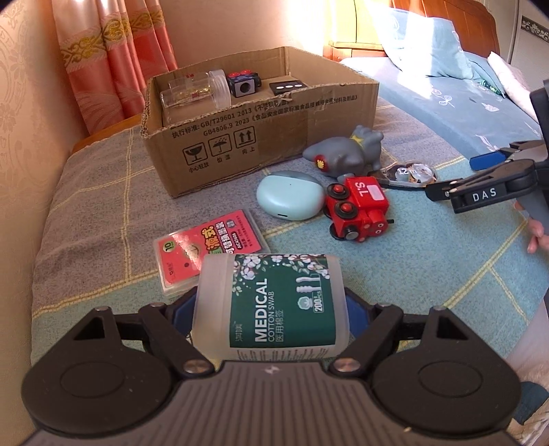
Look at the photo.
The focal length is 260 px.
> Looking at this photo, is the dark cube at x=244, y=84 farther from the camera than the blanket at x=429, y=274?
Yep.
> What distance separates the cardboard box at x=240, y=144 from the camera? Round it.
23cm.
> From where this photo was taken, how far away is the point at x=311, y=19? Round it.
90cm.
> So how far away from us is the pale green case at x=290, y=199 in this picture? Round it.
21cm.
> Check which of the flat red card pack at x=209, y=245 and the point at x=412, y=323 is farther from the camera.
The flat red card pack at x=209, y=245.
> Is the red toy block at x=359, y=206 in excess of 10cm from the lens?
Yep.
